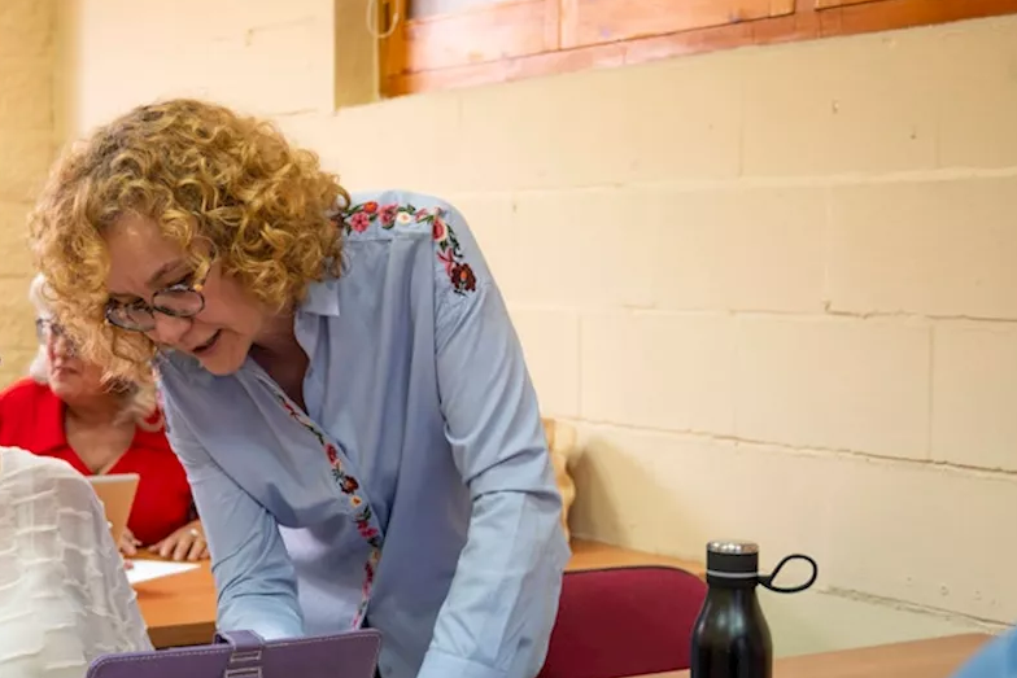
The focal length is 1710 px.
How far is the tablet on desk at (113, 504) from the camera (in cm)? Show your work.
Edge pixels: (116, 474), (117, 543)
Physical size ≈ 11.0 cm
Size in pixels = √((117 − 116)² + (543 − 474)²) = 69 px
Distance from the camera = focal length × physical size ÷ size in pixels = 1710 × 11.0 ÷ 69 = 272.6 cm
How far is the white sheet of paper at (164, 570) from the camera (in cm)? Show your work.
Edge pixels: (129, 582), (197, 564)
Physical size ≈ 12.6 cm
Size in pixels = √((197 − 129)² + (582 − 564)²) = 70 px
Distance from the camera = focal length × physical size ÷ size in pixels = 1710 × 12.6 ÷ 70 = 307.8 cm
